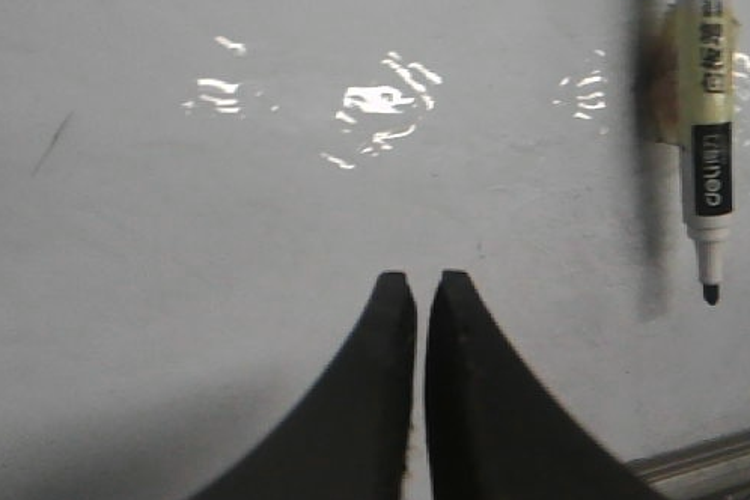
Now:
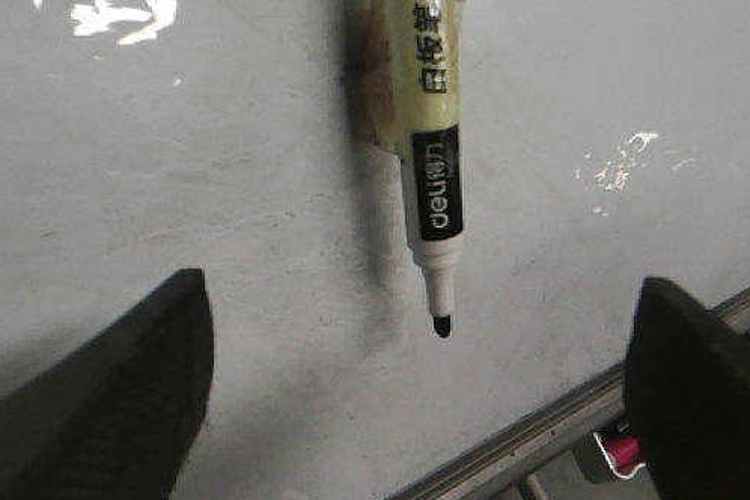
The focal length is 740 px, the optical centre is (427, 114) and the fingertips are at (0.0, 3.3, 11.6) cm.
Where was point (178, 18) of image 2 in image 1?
[523, 33]
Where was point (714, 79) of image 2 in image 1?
out of view
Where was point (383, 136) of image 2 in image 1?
[666, 132]
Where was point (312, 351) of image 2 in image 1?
[599, 306]
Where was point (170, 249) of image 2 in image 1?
[506, 200]
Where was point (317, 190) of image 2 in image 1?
[609, 173]
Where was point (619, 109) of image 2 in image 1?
out of view
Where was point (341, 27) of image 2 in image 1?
[635, 47]
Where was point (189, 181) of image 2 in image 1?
[521, 152]
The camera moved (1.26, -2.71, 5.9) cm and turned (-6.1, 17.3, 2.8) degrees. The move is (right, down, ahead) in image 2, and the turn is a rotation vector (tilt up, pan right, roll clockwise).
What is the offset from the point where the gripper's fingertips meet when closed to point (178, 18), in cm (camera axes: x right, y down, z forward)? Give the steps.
Match in image 1: (523, 33)
Lens distortion: small
Corrected for the turn = (523, 33) rotated by (6.1, -17.3, -2.8) degrees = (291, -49)
Parallax in x = 291 - 178 = 113 px
Pixels from centre = 291 - 427 = -136 px
Depth = (focal length * move right - pixels from centre * move ahead) / parallax = (740 * 1.26 - (-136) * 5.9) / 113 = (932.4 - (-802.4)) / 113 = 1734.8 / 113 = 15.4 cm
Right of the camera = (x - centre x) * depth / focal length = (178 - 427) * 15.4 / 740 = -5.2 cm
Down from the camera = (y - centre y) * depth / focal length = (18 - 114) * 15.4 / 740 = -2.0 cm
From the fingertips = (right, down, depth) - fingertips = (-5.2, -2.0, 15.4) - (0.0, 3.3, 11.6) = (-5.2, -5.3, 3.8) cm
Between the fingers? no
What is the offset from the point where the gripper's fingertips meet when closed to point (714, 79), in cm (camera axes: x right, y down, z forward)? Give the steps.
Match in image 1: out of view, so can't triangulate
Estimated depth: about 29.4 cm
Right of the camera = (x - centre x) * depth / focal length = (714 - 427) * 29.4 / 740 = 11.4 cm
Down from the camera = (y - centre y) * depth / focal length = (79 - 114) * 29.4 / 740 = -1.4 cm
From the fingertips = (right, down, depth) - fingertips = (11.4, -1.4, 29.4) - (0.0, 3.3, 11.6) = (11.4, -4.7, 17.8) cm
Between the fingers? no
